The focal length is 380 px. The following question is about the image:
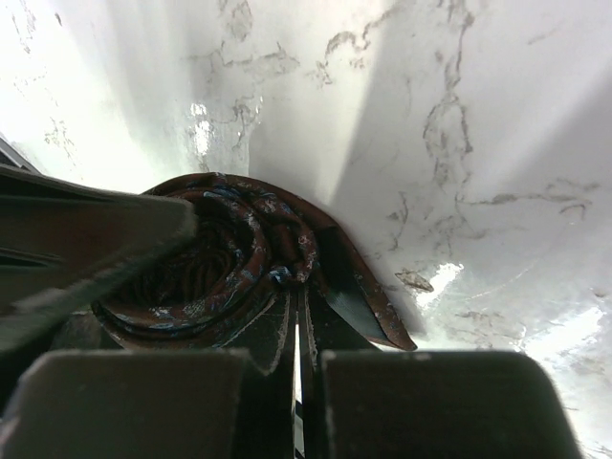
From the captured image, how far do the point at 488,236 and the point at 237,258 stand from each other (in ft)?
0.270

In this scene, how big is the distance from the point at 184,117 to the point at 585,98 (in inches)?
5.16

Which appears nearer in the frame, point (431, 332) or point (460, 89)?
point (460, 89)

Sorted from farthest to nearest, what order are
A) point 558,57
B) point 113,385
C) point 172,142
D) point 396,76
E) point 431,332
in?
point 172,142, point 431,332, point 396,76, point 558,57, point 113,385

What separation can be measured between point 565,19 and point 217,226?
4.51 inches

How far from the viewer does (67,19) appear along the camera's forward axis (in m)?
0.161

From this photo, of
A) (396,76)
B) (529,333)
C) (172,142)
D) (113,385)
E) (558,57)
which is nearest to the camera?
(113,385)

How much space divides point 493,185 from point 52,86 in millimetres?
249

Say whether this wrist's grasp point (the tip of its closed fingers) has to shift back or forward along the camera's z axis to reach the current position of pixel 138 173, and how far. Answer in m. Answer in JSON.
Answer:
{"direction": "forward", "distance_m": 0.071}

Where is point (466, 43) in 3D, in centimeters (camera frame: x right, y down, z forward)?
(3.1, -3.6, 7.1)

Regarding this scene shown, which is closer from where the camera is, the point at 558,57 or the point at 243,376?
the point at 243,376

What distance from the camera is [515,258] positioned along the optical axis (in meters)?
0.093

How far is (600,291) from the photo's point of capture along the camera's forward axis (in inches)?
3.31

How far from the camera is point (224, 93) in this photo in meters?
0.125

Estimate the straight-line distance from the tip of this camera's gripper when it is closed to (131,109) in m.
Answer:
0.114

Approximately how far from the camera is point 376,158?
0.333 feet

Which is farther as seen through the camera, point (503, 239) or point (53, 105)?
point (53, 105)

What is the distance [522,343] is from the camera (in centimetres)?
10.9

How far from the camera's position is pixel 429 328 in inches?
5.24

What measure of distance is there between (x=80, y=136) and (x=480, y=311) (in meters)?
0.256

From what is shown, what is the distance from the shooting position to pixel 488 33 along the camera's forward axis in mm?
67

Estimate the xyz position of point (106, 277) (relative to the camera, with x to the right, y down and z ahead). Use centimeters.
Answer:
(-5.2, 1.2, 9.7)

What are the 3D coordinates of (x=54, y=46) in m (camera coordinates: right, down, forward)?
(-0.125, -0.092, 0.185)

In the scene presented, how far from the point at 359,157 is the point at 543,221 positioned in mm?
48

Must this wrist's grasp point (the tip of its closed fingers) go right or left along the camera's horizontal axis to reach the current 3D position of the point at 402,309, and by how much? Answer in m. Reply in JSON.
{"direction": "right", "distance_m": 0.038}

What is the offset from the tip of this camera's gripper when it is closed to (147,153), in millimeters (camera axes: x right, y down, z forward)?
(-79, -61, 44)

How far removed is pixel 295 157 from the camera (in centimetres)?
12.2
